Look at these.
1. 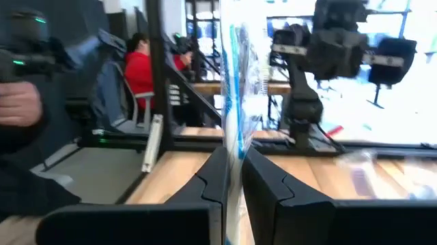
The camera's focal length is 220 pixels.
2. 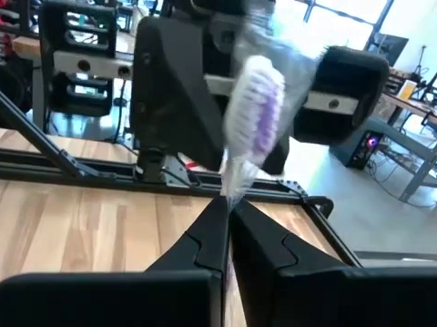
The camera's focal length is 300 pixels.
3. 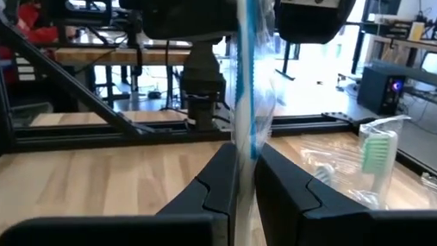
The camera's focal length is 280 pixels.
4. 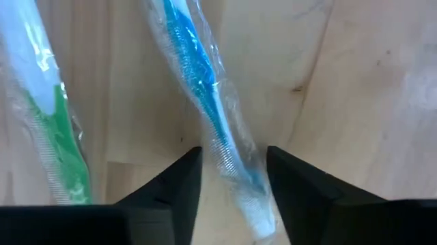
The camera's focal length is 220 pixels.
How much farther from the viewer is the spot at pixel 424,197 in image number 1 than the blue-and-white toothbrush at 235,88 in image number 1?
Approximately 29.9cm.

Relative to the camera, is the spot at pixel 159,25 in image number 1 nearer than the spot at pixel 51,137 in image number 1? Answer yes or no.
Yes

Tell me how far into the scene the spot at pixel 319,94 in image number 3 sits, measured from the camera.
365.9cm, roughly.

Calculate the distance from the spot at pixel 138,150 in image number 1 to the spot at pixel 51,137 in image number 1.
I'd say 235.2cm.

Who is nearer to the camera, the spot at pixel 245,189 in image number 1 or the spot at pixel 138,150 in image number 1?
That's the spot at pixel 245,189 in image number 1.

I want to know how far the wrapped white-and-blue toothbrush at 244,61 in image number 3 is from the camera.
Its depth is about 9.5cm.

